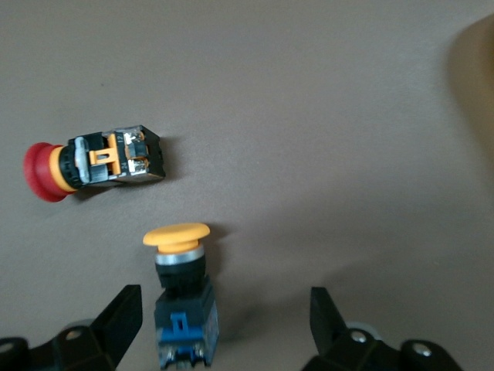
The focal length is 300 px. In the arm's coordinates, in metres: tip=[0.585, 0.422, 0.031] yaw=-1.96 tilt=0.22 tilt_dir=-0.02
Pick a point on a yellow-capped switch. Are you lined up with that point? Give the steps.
Yellow-capped switch: at (181, 290)
Going straight down, the gripper lands at: (237, 280)
Gap right in the picture ~ -0.029 m
Gap up in the picture ~ 0.001 m
Picture right, in the arm's axes = (cos(yaw), sin(yaw)) = (cos(-1.96), sin(-1.96)) = (-0.379, -0.925)
Picture up, in the arm's axes = (-sin(yaw), cos(yaw)) = (0.925, -0.379)
Move = gap right * picture right + gap up * picture up = -0.029 * (-0.379, -0.925) + 0.001 * (0.925, -0.379) = (0.012, 0.026) m
Target = tip + move = (0.585, 0.422) + (0.012, 0.026) = (0.597, 0.448) m
Distance to move = sqrt(0.012**2 + 0.026**2) = 0.029 m
Lined up (within 0.02 m)? 0.029 >= 0.02, so no
